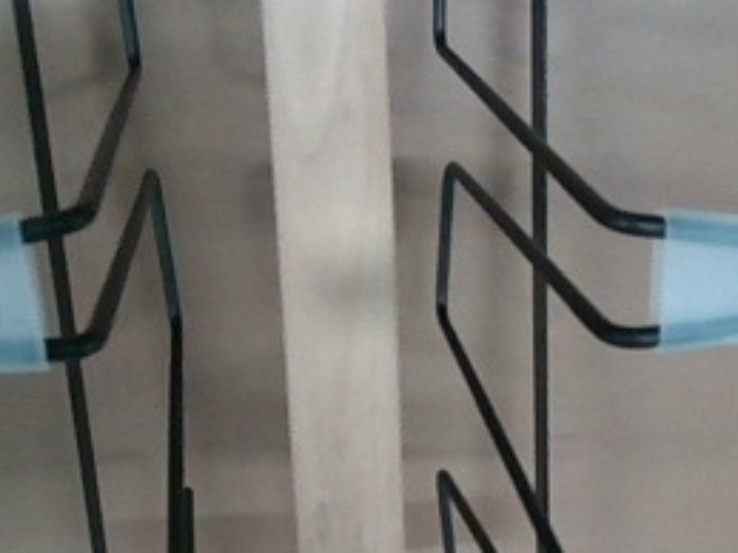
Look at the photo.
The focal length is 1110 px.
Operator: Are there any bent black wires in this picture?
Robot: Yes, several bent black wires
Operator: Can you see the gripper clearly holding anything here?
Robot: No, nothing clearly held
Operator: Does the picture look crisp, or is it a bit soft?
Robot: A bit soft and blurry
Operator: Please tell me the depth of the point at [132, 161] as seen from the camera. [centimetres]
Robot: About 31.6 centimetres.
